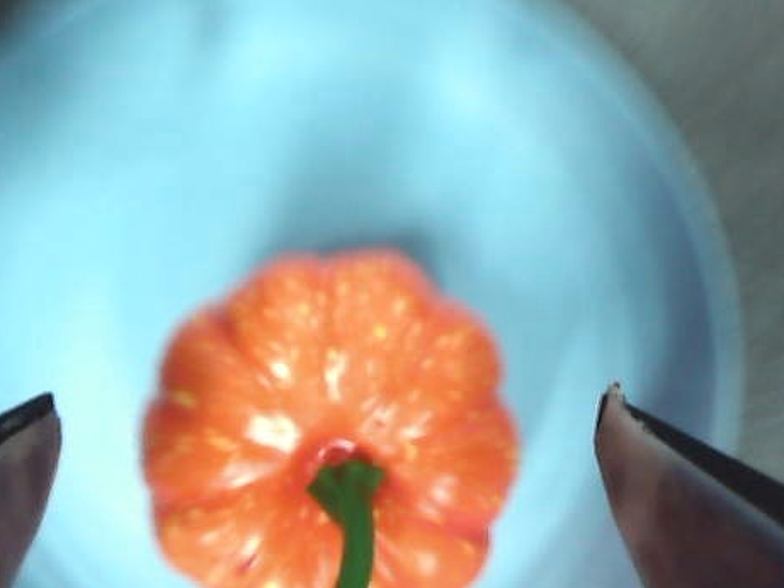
Operator: For the fingers to point straight at the blue plate seen at column 284, row 82, how much horizontal and vertical travel is needed?
A. left: 12 mm, up: 45 mm B. left: 12 mm, down: 45 mm
Robot: A. left: 12 mm, up: 45 mm
Operator: In the wrist view, how should the gripper be shifted to sit in line with the orange pumpkin seen at column 334, row 441 in millimeters?
Robot: Right: 1 mm, down: 10 mm.
